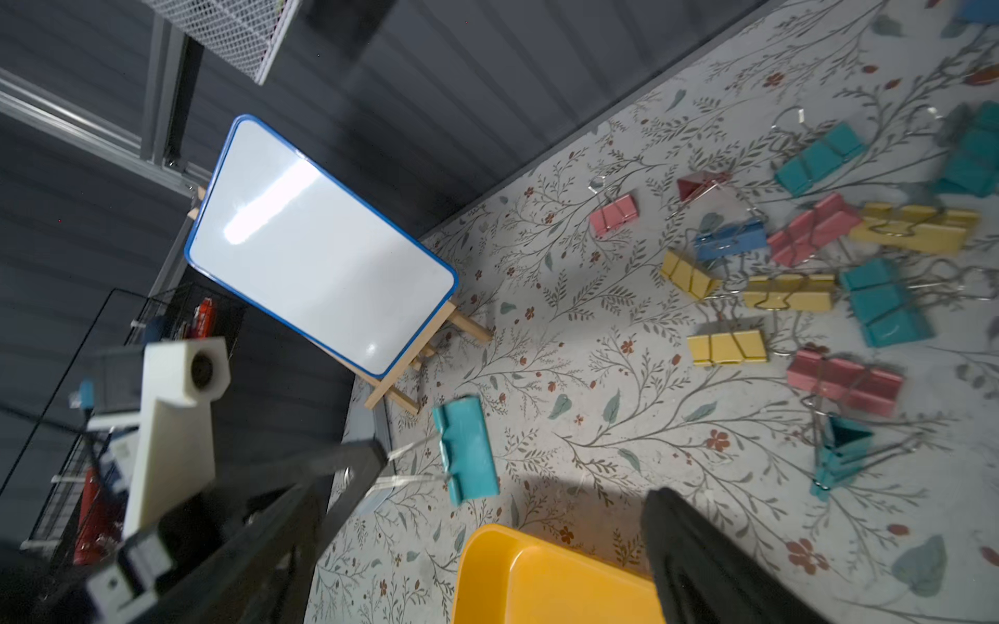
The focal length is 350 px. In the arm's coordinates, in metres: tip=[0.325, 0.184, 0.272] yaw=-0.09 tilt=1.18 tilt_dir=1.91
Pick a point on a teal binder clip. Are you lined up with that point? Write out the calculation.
Teal binder clip: pixel (466, 453)
Spot straight below the gripper: (743, 524)
Error right in the picture ≈ -0.073 m
Error up in the picture ≈ 0.028 m
Picture right, in the arm's axes = (cos(yaw), sin(yaw)) = (cos(-0.09), sin(-0.09)) = (0.996, -0.090)
Picture up, in the arm's axes = (-sin(yaw), cos(yaw)) = (0.090, 0.996)
Move = error right × picture right + error up × picture up = -0.073 × (0.996, -0.090) + 0.028 × (0.090, 0.996) = (-0.070, 0.034) m
New position = tip + move = (0.325, 0.184) + (-0.070, 0.034) = (0.255, 0.218) m
Length of the move = √((-0.070)² + 0.034²) = 0.078 m
Lined up (within 0.02 m)? 0.078 ≥ 0.02, so no
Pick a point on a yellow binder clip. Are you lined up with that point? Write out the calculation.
Yellow binder clip: pixel (730, 347)
Spot straight below the gripper: (743, 524)
Error right in the picture ≈ 0.031 m, after correcting for the viewing angle (in raw pixels, the point is left of the landing spot)
Error up in the picture ≈ 0.114 m
Picture right, in the arm's axes = (cos(yaw), sin(yaw)) = (cos(-0.09), sin(-0.09)) = (0.996, -0.090)
Picture up, in the arm's axes = (-sin(yaw), cos(yaw)) = (0.090, 0.996)
Move = error right × picture right + error up × picture up = 0.031 × (0.996, -0.090) + 0.114 × (0.090, 0.996) = (0.041, 0.111) m
New position = tip + move = (0.325, 0.184) + (0.041, 0.111) = (0.366, 0.295) m
Length of the move = √(0.041² + 0.111²) = 0.118 m
Lined up (within 0.02 m)? 0.118 ≥ 0.02, so no
